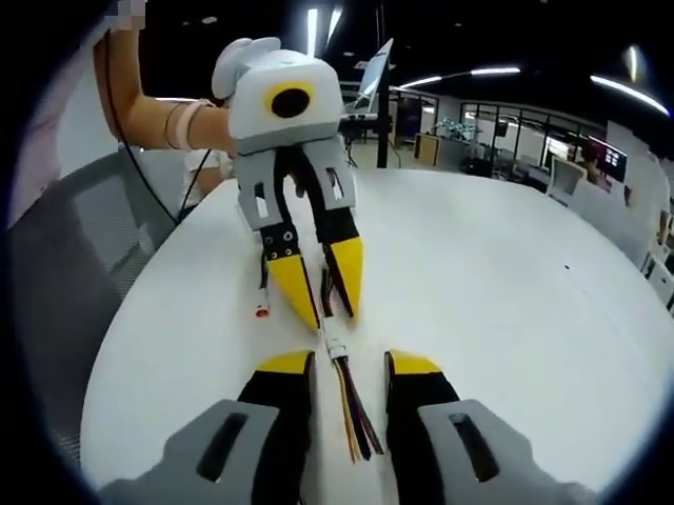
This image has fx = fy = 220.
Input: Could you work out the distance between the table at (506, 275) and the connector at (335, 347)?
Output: About 20.6 centimetres
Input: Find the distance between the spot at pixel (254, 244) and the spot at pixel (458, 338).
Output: About 23.4 centimetres
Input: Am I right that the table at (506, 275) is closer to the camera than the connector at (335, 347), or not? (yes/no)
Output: No
